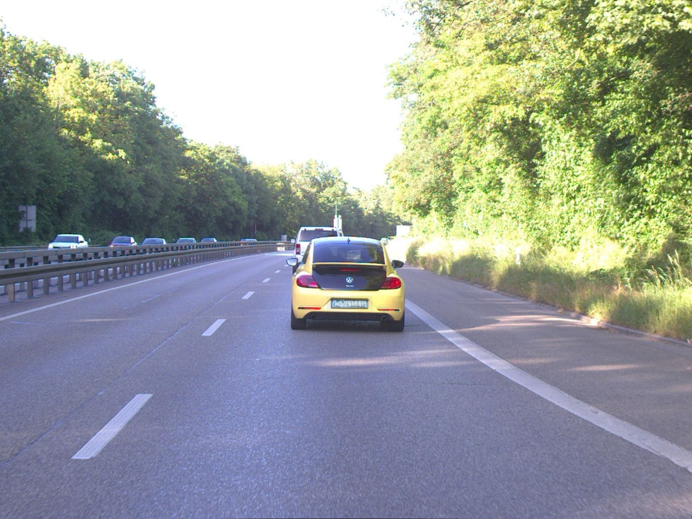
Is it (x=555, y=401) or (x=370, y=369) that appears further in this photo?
(x=370, y=369)

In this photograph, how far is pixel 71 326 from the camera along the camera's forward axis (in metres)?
22.0

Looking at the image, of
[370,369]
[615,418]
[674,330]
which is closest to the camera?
[615,418]

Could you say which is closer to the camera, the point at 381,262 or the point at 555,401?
the point at 555,401

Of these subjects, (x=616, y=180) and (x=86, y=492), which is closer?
(x=86, y=492)

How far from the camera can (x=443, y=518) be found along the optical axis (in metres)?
8.03

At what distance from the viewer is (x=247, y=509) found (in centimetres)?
818

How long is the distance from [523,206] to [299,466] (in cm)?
5485

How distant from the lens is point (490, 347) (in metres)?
19.9

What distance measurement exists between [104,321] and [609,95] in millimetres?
17631

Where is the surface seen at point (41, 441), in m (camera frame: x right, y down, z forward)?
(-2.18, 1.30, 10.62)

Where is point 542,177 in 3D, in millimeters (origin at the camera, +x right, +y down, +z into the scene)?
(7541, -3109, 56969)

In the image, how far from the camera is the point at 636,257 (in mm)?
36345

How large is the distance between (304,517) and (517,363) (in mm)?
10005

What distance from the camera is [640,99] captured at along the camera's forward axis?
34267 mm

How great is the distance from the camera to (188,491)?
8725mm

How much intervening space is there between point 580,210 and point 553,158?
486 cm

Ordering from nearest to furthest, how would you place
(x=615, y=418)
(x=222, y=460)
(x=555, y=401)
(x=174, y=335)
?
(x=222, y=460)
(x=615, y=418)
(x=555, y=401)
(x=174, y=335)

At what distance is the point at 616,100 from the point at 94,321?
18124 mm

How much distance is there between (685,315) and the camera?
22.9 meters

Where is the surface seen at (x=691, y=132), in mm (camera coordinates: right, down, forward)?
(7672, -2799, 32932)

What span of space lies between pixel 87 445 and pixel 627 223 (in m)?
30.8

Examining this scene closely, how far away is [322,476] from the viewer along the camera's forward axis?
9.37 metres
